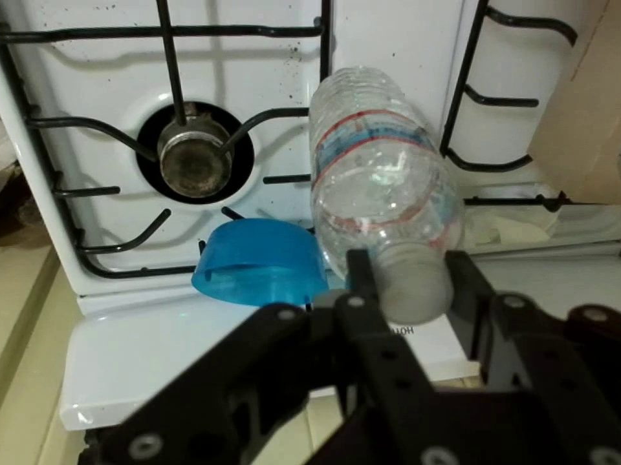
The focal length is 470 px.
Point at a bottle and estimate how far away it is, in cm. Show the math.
Position in the image: (388, 207)
Opposite edges: (311, 198), (457, 192)
Size in the image = √((457 - 311)² + (198 - 192)²) = 146 px
Real size ≈ 5.9 cm
Distance = focal length · real size / size in the image = 470 · 5.9 / 146 = 19.0 cm
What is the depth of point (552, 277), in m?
0.522
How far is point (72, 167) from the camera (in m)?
0.401
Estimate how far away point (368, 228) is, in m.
0.178
